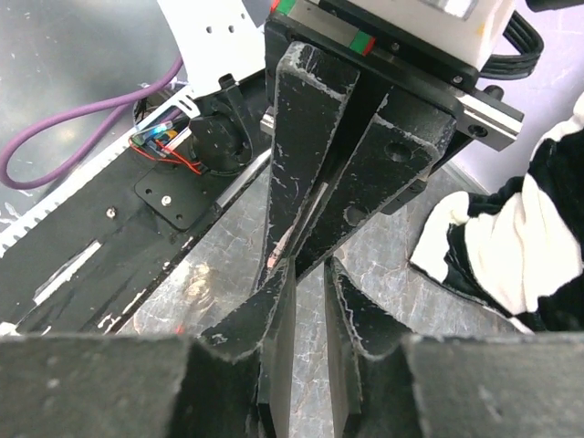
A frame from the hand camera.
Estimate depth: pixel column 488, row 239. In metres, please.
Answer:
about 0.488 m
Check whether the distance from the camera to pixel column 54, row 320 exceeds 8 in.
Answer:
yes
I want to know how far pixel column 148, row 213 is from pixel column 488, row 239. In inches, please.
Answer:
about 16.0 in
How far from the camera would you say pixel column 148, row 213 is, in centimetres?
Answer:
about 41.1 cm
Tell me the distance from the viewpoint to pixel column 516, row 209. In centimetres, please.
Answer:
about 47.1 cm
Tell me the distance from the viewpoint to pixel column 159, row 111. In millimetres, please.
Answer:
about 452 mm
